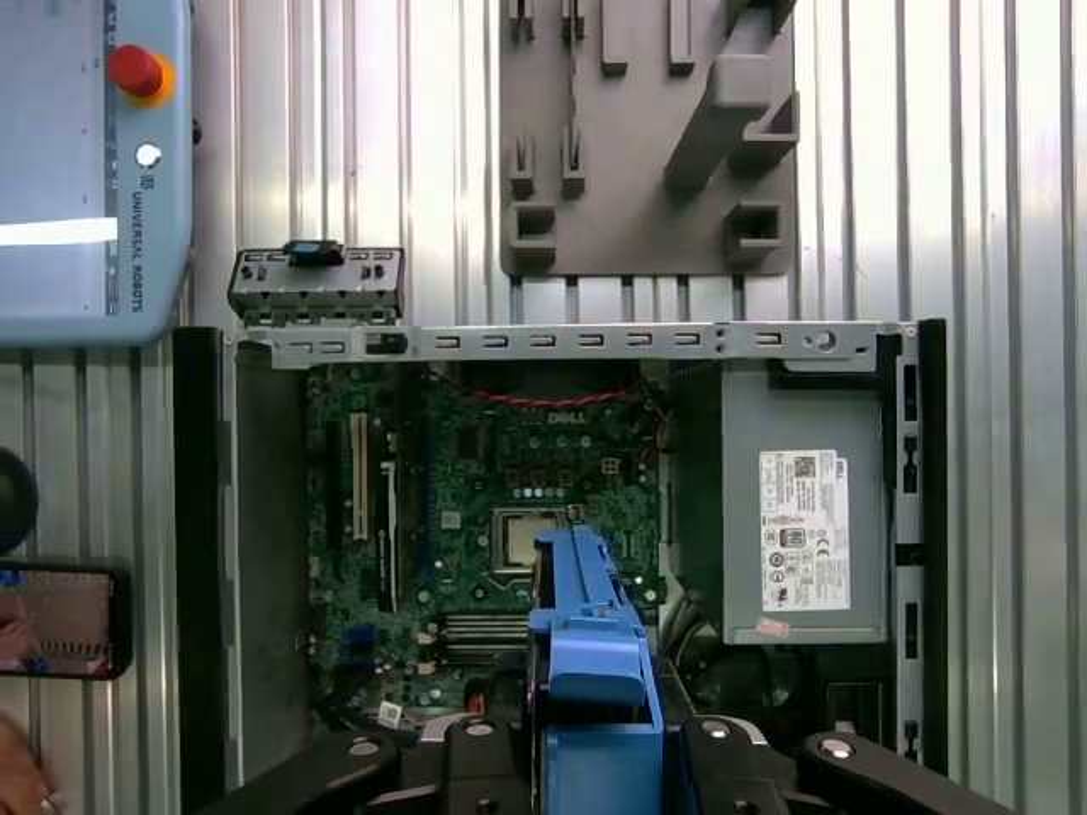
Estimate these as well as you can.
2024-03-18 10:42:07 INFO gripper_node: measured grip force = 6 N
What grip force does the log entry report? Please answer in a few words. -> 6 N
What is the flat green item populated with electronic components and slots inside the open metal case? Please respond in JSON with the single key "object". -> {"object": "motherboard"}
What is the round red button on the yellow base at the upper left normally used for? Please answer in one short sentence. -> It is normally used to stop the robot immediately in an emergency.
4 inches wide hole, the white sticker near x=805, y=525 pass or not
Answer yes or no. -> Yes.
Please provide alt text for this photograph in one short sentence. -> A robotic gripper with a blue attachment is positioned over an open desktop computer on a ribbed metal surface.
